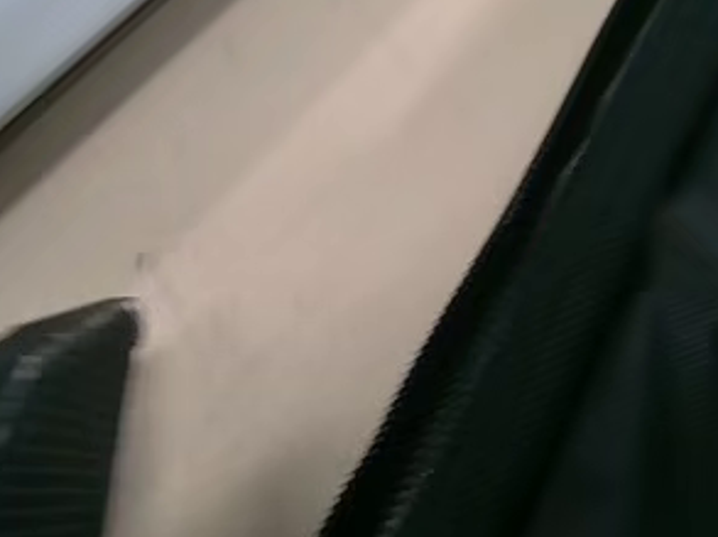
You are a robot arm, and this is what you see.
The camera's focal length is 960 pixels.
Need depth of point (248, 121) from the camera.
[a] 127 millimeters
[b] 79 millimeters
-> a
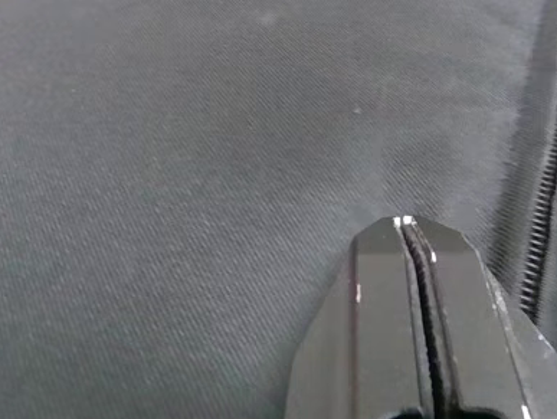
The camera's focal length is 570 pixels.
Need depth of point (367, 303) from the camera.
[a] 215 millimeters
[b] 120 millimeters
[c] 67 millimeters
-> c
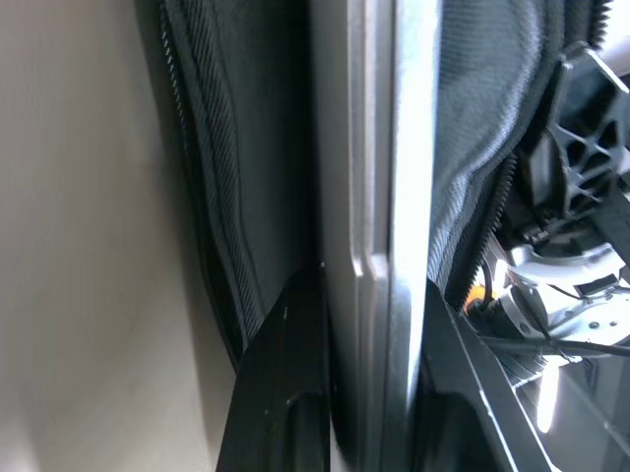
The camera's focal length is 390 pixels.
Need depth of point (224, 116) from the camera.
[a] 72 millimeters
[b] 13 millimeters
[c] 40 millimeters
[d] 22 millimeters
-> a
